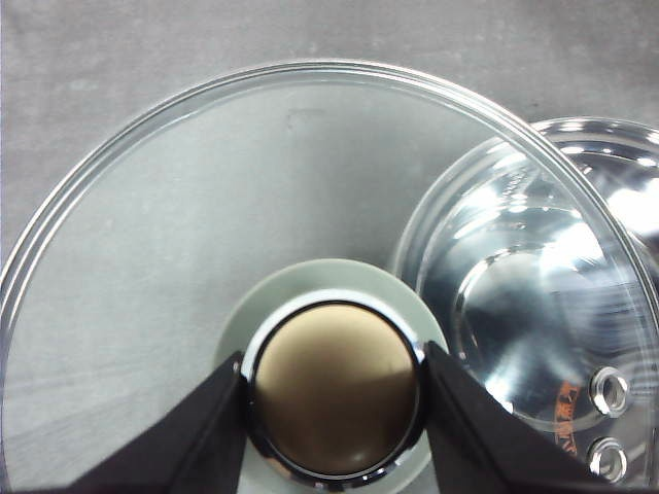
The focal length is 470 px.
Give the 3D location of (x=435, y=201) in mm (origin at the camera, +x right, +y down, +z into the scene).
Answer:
(55, -27, 281)

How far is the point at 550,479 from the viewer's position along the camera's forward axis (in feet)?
0.226

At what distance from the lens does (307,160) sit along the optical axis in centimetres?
44.5

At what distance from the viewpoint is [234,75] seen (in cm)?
17.1

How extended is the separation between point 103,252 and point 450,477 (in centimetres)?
41.3

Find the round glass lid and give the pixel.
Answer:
(154, 236)

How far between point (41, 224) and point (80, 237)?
30.6 centimetres

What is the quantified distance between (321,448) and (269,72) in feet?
0.430

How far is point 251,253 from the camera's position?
420 millimetres

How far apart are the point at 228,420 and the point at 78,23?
56.3 cm

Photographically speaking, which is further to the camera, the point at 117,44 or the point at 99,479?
the point at 117,44

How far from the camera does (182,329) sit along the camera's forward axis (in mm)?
402

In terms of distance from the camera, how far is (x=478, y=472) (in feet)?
0.252

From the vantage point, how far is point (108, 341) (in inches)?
15.80

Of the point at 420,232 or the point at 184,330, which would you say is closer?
the point at 420,232

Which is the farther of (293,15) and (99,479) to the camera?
(293,15)

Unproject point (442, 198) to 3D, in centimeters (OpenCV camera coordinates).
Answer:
(5.9, -2.8, 27.6)

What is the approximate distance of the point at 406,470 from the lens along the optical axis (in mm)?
124
